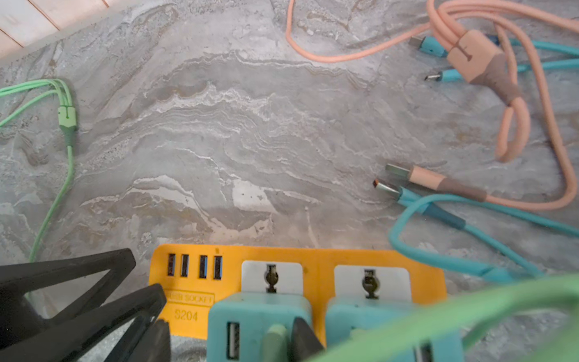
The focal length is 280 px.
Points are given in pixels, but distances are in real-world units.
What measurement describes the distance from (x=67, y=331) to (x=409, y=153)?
0.21 m

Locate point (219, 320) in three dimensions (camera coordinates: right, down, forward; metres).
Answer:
(-0.027, 0.049, 0.100)

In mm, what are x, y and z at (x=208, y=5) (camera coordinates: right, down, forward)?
(-79, -159, 255)

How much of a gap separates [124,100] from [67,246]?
137 millimetres

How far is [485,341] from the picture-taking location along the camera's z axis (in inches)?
6.59

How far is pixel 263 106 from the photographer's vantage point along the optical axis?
220 millimetres

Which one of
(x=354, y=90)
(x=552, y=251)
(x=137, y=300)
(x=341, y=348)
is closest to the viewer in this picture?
(x=341, y=348)

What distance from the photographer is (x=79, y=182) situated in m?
0.23

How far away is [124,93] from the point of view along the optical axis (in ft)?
0.80

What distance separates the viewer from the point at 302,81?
221 millimetres

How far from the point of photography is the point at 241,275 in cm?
13.8

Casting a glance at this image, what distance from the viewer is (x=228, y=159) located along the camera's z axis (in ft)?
0.69

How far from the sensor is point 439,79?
0.667 feet

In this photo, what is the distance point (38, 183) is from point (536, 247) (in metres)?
0.38

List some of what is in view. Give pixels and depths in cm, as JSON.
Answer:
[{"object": "green plug", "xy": [274, 340], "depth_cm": 9.1}, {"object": "teal adapter", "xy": [259, 314], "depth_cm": 9.9}]

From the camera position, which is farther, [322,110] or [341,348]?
[322,110]

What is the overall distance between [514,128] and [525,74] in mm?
36

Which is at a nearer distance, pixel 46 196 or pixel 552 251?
pixel 552 251
